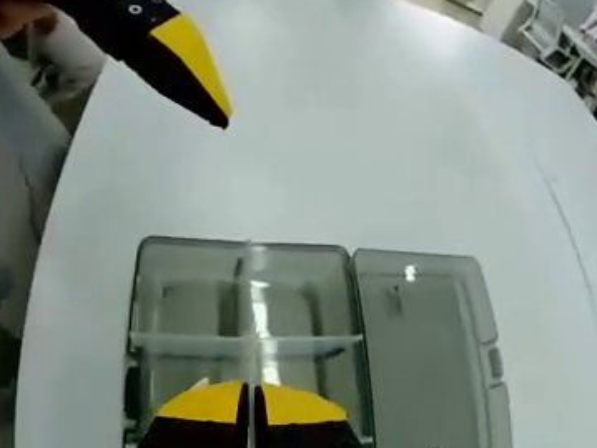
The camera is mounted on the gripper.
The depth at the spot at <271, 358> is 20 cm.
Out of the box at pixel <135, 350> and the spot at <331, 303>, the one further from the camera is the spot at <331, 303>.
In the real scene, the box at pixel <135, 350> and the spot at <331, 303> are separated by 12 cm, point to point.
When the spot at <158, 250> and the spot at <404, 288> are compared by distance to the camera, the closer is the spot at <158, 250>.
